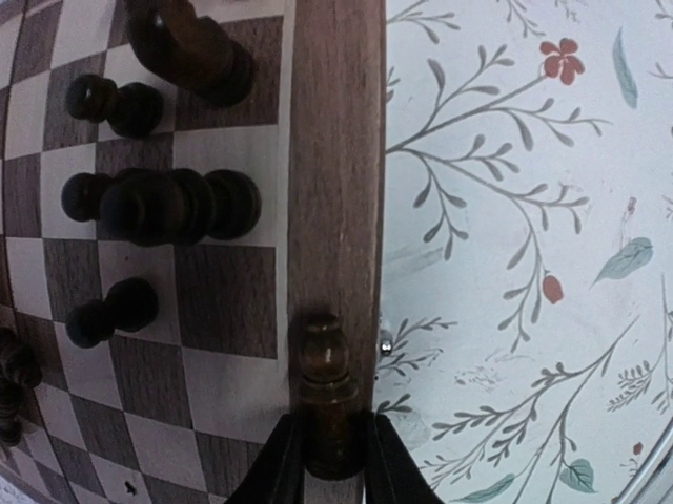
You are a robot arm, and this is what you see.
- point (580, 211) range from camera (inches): 3.9
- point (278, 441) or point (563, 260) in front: point (278, 441)
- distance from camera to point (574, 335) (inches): 4.1
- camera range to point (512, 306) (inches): 4.2
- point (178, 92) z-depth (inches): 3.4
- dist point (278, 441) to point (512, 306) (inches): 3.2
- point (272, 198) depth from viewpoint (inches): 3.4
